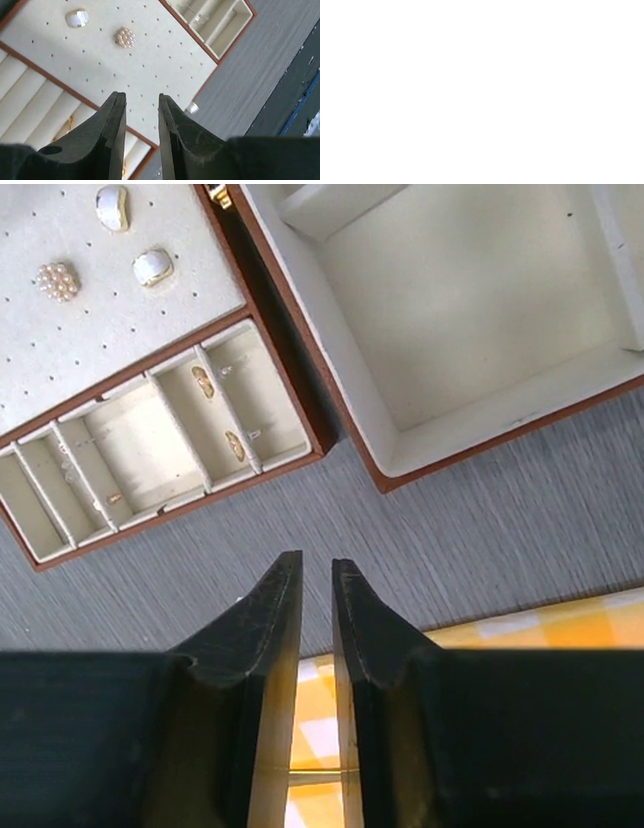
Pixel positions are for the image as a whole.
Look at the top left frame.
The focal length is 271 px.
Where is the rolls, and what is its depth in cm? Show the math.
Pixel: (8, 98)
Opposite edges: (0, 102), (17, 116)
Size in the image = sqrt((17 - 0)**2 + (116 - 102)**2) = 22 px
Physical size ~ 1.3 cm
Distance = focal length * physical size / size in the image = 271 * 1.3 / 22 = 16.0 cm
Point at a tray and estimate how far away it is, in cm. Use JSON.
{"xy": [157, 68], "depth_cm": 21.1}
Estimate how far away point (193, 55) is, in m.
0.225
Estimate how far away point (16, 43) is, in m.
0.160
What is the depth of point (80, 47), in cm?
17.8
